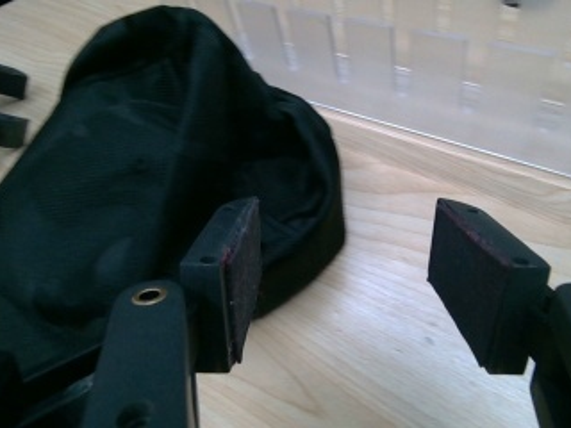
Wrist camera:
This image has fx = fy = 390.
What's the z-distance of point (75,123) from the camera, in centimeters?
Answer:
Roughly 19.3 centimeters.
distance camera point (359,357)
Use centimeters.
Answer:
That's 16.9 centimeters.
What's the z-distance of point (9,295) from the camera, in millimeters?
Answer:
I'd estimate 174 millimeters.
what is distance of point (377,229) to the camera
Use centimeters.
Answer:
Roughly 20.8 centimeters.
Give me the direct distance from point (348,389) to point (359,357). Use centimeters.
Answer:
1.4 centimeters
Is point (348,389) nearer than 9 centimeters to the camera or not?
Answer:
no
